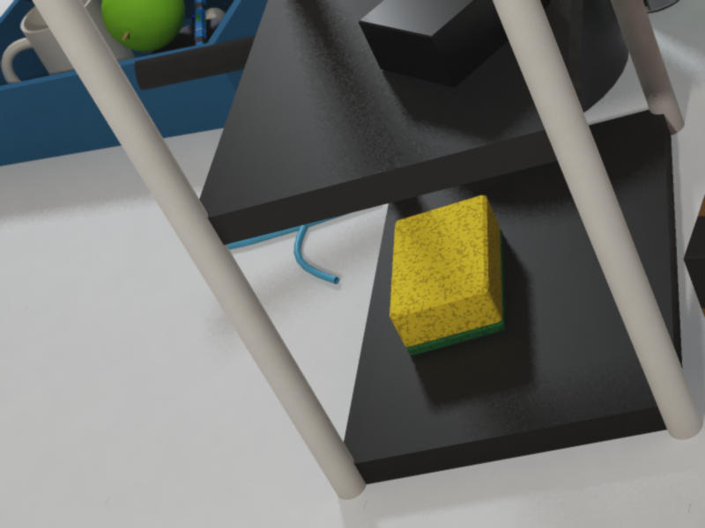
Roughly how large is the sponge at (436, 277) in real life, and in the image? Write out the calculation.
Physical size ≈ 7.3 cm
Opposite edges: (391, 290), (504, 259)
Apparent size = sqrt((504 - 391)^2 + (290 - 259)^2) = 117 px
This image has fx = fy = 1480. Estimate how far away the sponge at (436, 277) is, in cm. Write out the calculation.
Depth = focal length * physical size / apparent size = 1480 * 7.3 / 117 = 92.3 cm
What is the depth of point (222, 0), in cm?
136.5
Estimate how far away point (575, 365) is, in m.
0.800
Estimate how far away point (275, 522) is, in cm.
82.8
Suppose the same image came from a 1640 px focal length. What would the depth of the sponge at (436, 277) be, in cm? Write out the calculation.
Depth = focal length * physical size / apparent size = 1640 * 7.3 / 117 = 102.3 cm
